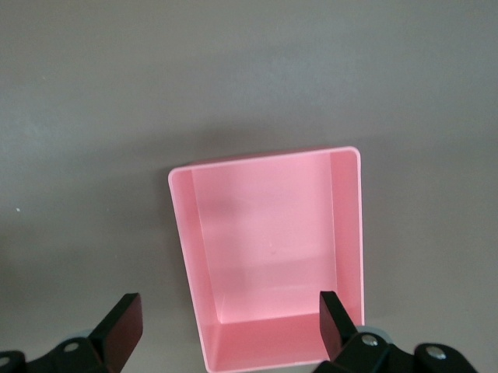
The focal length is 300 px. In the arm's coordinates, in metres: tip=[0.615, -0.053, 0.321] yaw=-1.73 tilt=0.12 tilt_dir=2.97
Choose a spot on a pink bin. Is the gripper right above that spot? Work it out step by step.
Pink bin: at (342, 225)
Going straight down, the gripper lands at: (241, 177)
Error right in the picture ≈ 0.153 m
Error up in the picture ≈ -0.069 m
Picture right, in the arm's axes = (cos(yaw), sin(yaw)) = (cos(-1.73), sin(-1.73)) = (-0.159, -0.987)
Picture up, in the arm's axes = (-sin(yaw), cos(yaw)) = (0.987, -0.159)
Move = error right × picture right + error up × picture up = 0.153 × (-0.159, -0.987) + (-0.069) × (0.987, -0.159) = (-0.092, -0.140) m
New position = tip + move = (0.615, -0.053) + (-0.092, -0.140) = (0.523, -0.193) m
Length of the move = √((-0.092)² + (-0.140)²) = 0.168 m
Lined up (within 0.02 m)? 0.168 ≥ 0.02, so no
